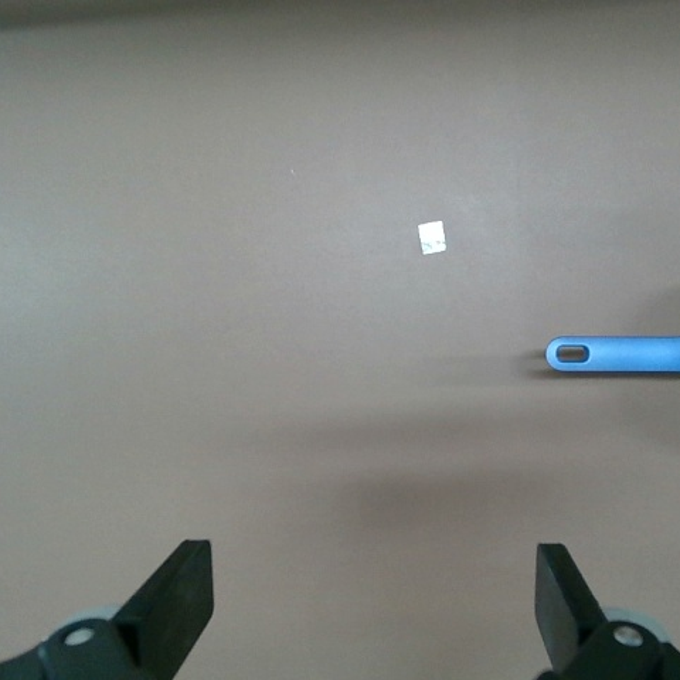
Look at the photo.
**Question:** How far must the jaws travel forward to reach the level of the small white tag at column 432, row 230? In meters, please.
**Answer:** ~0.412 m

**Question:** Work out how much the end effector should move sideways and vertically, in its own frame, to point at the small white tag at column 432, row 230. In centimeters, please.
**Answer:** 3.2 cm right, then 14.5 cm up

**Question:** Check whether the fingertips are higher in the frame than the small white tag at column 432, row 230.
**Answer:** no

